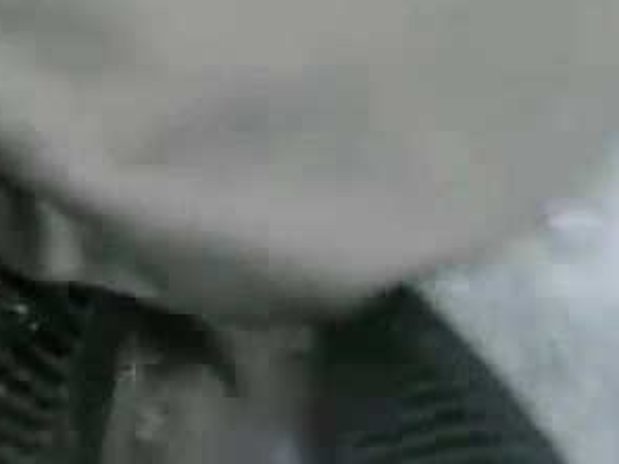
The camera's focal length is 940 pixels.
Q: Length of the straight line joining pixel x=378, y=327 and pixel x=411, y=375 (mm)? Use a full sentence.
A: The segment joining pixel x=378, y=327 and pixel x=411, y=375 has a length of 11 mm.
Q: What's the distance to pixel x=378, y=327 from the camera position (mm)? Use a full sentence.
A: The distance between the camera and pixel x=378, y=327 comes out to 120 mm.
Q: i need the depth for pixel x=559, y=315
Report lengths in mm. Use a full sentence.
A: From the viewpoint of this photo, pixel x=559, y=315 is 150 mm away.
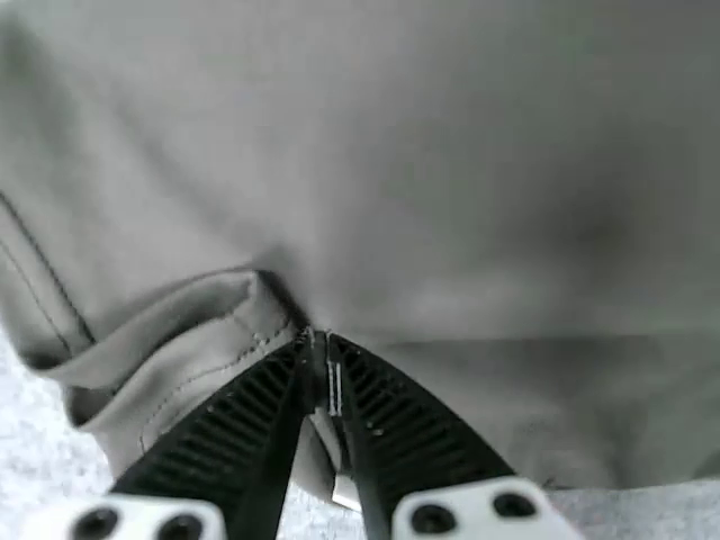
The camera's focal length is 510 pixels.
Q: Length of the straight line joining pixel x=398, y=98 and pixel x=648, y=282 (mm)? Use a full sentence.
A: The segment joining pixel x=398, y=98 and pixel x=648, y=282 has a length of 92 mm.
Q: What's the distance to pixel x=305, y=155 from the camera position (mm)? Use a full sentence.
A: The distance between the camera and pixel x=305, y=155 comes out to 141 mm.
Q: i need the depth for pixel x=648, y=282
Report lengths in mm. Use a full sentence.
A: From the viewpoint of this photo, pixel x=648, y=282 is 152 mm away.
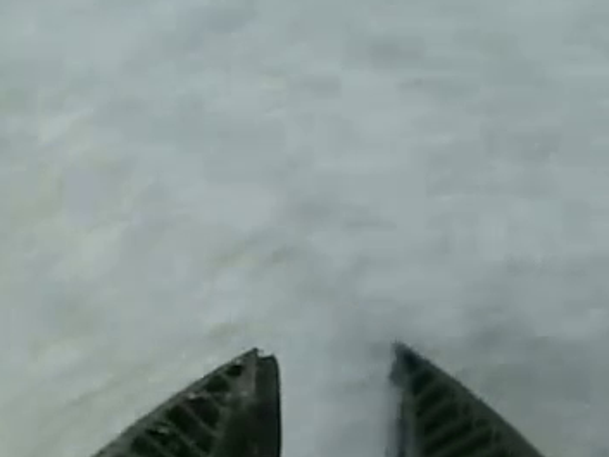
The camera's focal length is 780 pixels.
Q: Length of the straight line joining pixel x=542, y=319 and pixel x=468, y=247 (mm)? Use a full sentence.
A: The segment joining pixel x=542, y=319 and pixel x=468, y=247 has a length of 20 mm.
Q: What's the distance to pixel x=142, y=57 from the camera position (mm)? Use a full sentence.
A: The distance between the camera and pixel x=142, y=57 comes out to 162 mm.
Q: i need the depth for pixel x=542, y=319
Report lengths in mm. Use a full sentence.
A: From the viewpoint of this photo, pixel x=542, y=319 is 151 mm away.
